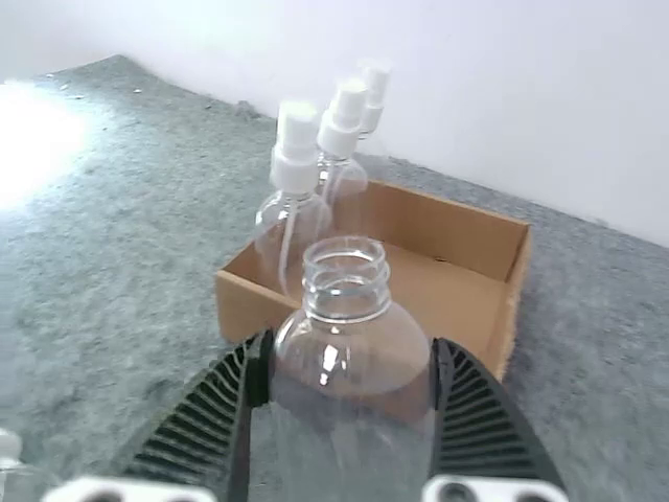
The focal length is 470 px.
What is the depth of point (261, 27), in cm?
57.2
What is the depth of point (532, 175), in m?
0.49
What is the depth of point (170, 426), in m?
0.09
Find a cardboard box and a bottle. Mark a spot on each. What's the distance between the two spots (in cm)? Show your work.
Cardboard box: pixel (458, 256), depth ≈ 38.8 cm
Bottle: pixel (351, 403), depth ≈ 11.7 cm
Gap across the image ≈ 9.8 cm
Depth gap = 38.8 − 11.7 = 27.1 cm
Straight-line distance = √(gap across the image² + depth gap²) = √(9.8² + 27.1²) = 28.8 cm
